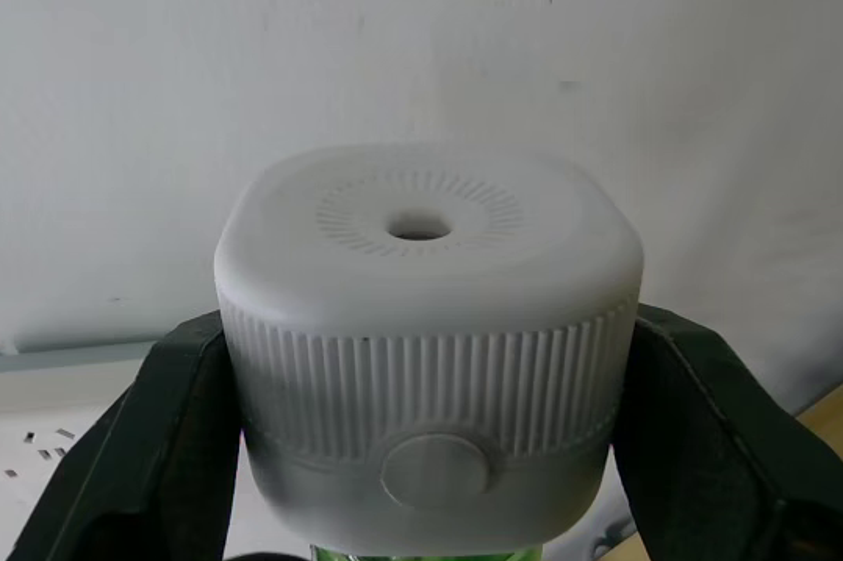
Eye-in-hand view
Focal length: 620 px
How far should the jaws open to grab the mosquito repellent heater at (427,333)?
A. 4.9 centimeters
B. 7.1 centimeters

A

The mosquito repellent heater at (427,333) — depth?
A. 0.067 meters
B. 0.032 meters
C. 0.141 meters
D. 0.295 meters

A

